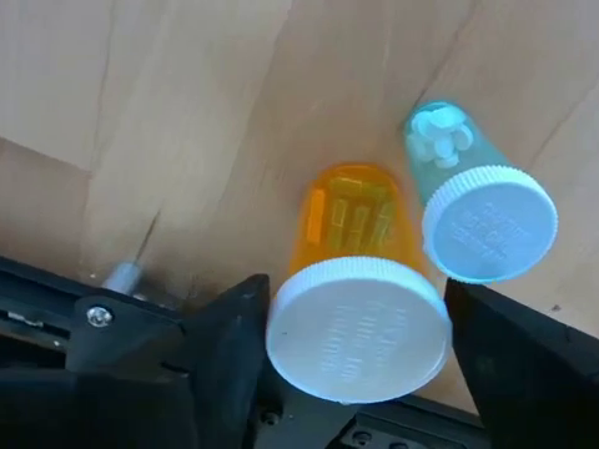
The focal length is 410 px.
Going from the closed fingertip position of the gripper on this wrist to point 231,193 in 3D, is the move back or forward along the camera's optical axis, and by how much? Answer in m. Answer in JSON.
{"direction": "forward", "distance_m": 0.046}

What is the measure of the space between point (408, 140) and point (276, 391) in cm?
12.0

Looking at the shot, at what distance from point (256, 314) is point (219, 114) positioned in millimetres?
77

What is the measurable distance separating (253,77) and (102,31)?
0.048m

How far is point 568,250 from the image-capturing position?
6.12 inches

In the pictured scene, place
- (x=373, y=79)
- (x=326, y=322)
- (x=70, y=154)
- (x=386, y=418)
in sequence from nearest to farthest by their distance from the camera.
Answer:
1. (x=326, y=322)
2. (x=373, y=79)
3. (x=70, y=154)
4. (x=386, y=418)

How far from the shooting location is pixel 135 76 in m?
0.134

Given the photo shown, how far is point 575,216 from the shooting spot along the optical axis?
147 mm

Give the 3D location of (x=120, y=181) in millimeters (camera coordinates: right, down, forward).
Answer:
(-67, -16, 156)

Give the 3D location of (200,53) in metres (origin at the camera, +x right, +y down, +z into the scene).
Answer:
(-0.031, -0.054, 0.128)

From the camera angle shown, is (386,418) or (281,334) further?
(386,418)

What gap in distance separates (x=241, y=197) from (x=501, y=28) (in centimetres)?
10.2

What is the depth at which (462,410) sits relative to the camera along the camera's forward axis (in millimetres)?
216

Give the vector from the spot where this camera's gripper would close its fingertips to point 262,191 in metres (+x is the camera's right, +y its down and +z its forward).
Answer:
(-0.029, -0.033, 0.044)

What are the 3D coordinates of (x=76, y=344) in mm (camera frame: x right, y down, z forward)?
(-93, 50, 171)

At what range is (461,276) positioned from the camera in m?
0.090

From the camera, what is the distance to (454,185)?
8.4 cm

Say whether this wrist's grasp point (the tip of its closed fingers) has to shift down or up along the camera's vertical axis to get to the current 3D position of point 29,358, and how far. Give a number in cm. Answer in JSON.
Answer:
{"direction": "down", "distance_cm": 4.7}

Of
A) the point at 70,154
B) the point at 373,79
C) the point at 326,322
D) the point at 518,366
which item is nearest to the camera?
the point at 518,366

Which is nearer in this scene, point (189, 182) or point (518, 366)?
point (518, 366)

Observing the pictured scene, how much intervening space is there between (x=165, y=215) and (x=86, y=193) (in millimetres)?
31

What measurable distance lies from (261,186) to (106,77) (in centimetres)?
6.2

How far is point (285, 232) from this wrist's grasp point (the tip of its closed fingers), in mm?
60

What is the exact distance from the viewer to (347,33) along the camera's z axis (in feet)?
0.397

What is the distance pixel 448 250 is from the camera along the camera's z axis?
8.8cm

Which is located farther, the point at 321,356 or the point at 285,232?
the point at 285,232

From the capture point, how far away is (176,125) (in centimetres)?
14.2
